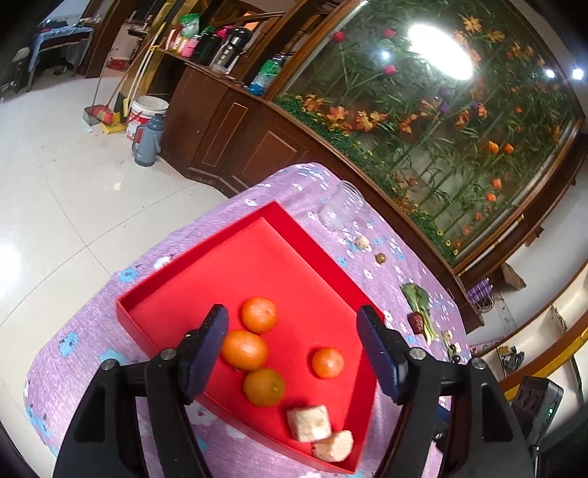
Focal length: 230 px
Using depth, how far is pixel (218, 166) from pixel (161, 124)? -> 1.7 feet
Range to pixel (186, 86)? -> 3.6 feet
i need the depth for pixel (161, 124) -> 3.7 feet
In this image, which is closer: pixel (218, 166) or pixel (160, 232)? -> pixel (160, 232)
